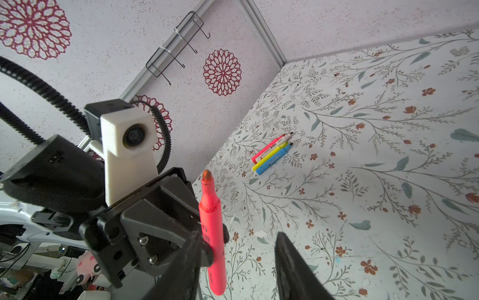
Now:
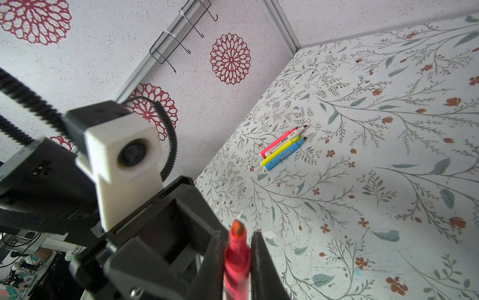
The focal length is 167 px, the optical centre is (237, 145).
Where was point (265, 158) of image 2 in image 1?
[256, 163]
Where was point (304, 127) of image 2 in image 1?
[291, 134]
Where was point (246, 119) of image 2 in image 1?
[238, 128]
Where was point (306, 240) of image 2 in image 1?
[294, 236]
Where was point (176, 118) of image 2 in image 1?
[170, 128]
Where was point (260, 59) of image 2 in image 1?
[250, 72]
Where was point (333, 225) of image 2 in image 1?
[317, 220]
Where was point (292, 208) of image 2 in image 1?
[280, 208]
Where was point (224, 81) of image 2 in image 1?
[217, 92]
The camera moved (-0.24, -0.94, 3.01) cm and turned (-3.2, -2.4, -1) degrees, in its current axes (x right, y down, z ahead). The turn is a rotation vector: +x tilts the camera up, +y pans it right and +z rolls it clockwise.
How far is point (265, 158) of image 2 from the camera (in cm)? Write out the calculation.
Match in image 1: (256, 163)
Lens distortion: small
With the camera's turn undone = (256, 163) rotated by (3.2, 2.4, 1) degrees = (263, 154)
Disparity in y = 154 − 158 = -4 px, too small to triangulate
Estimated depth ≈ 45.3 cm
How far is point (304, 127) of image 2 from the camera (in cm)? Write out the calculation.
Match in image 1: (291, 134)
Lens distortion: small
With the camera's turn undone = (291, 134) rotated by (3.2, 2.4, 1) degrees = (299, 125)
Disparity in x = 299 − 304 = -5 px, too small to triangulate
Estimated depth ≈ 41.4 cm
